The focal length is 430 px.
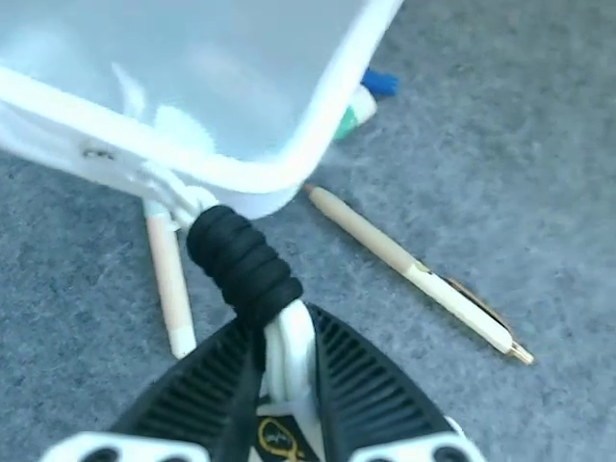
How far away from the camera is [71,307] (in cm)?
21.9

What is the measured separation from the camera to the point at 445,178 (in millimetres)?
238

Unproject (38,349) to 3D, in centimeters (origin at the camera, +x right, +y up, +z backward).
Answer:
(-13.9, -5.9, -21.5)

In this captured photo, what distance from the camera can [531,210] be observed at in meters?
0.24

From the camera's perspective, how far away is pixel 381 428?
0.08 meters

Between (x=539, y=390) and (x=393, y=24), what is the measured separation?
21.5 centimetres

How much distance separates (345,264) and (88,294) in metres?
0.13

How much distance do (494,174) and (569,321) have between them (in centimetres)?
8.8

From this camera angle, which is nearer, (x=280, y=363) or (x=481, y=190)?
(x=280, y=363)

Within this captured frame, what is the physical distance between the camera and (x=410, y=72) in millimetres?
245

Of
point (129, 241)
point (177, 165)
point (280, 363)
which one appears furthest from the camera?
point (129, 241)

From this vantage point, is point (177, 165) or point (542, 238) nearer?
point (177, 165)

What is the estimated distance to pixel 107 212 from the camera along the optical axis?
0.23 m

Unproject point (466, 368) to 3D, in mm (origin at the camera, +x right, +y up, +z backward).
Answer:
(76, -71, -227)

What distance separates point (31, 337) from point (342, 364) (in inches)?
7.43

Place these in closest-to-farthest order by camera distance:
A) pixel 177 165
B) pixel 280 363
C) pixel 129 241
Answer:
pixel 280 363, pixel 177 165, pixel 129 241

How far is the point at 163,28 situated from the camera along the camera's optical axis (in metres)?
0.24

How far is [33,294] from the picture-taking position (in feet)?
0.72

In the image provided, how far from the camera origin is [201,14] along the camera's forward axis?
23.8 cm

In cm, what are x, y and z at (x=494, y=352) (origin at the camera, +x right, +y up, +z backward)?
(9.1, -6.4, -22.9)

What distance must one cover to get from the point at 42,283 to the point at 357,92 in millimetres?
186

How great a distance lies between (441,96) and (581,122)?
8.2 cm

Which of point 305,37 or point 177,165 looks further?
point 305,37
